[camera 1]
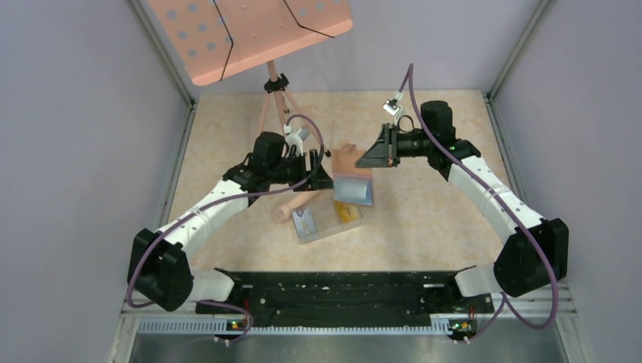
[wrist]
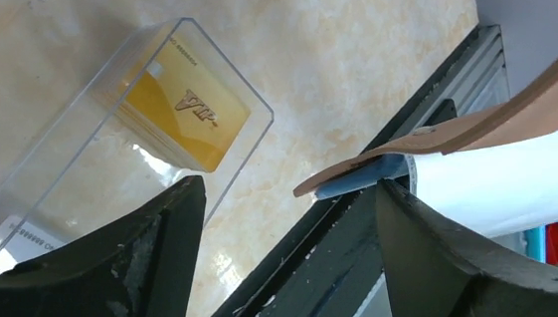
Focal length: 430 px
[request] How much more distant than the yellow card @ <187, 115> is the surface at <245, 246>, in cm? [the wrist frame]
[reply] 10.7 cm.
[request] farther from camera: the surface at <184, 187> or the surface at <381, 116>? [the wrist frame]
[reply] The surface at <381, 116>.
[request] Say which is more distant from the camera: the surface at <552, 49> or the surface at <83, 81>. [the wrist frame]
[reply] The surface at <552, 49>.
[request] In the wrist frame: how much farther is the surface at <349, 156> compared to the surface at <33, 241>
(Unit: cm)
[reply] 24.5 cm.
